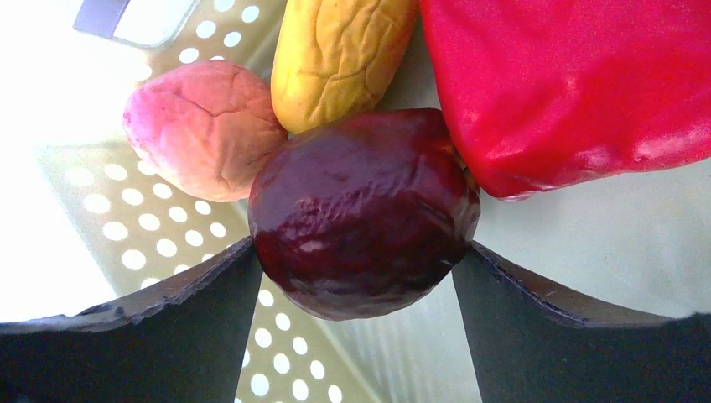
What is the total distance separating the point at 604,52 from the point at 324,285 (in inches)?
3.54

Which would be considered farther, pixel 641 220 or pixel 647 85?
pixel 641 220

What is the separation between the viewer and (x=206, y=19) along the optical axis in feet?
0.49

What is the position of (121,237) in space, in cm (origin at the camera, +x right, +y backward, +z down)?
(-10.1, -15.3, 1.5)

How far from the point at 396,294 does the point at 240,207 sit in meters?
0.13

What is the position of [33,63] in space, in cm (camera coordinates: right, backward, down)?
(-11.3, -12.5, -4.9)

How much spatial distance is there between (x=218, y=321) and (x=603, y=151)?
108 mm

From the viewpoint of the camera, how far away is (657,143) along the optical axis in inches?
3.14

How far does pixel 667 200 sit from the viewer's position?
5.15 inches

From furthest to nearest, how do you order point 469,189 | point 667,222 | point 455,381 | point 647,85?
point 455,381, point 667,222, point 469,189, point 647,85

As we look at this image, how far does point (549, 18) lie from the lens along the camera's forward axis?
0.272ft

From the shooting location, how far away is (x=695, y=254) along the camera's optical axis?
13.0 cm

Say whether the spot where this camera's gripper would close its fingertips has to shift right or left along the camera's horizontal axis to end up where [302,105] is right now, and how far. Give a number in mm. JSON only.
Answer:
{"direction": "left", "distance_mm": 21}

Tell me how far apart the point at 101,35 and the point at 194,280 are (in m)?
0.10

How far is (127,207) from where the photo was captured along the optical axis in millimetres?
162

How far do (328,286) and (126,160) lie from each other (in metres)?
0.13

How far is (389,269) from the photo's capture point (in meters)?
0.10

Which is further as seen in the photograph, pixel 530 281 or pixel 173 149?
pixel 173 149

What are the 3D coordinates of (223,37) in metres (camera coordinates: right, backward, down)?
(-0.061, -0.162, -0.075)

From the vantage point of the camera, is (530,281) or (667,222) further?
(667,222)

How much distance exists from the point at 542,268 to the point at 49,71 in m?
0.20

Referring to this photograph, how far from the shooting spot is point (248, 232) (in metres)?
0.20

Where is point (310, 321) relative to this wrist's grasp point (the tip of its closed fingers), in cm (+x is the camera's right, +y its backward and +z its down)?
(-2.6, -4.9, 4.8)

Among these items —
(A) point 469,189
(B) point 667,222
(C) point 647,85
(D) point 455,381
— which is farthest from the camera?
(D) point 455,381

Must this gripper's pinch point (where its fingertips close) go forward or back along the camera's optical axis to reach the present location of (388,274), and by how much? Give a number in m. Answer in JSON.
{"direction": "back", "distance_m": 0.048}

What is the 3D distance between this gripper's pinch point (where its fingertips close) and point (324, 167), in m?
0.05

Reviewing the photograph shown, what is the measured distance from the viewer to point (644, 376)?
0.05 metres
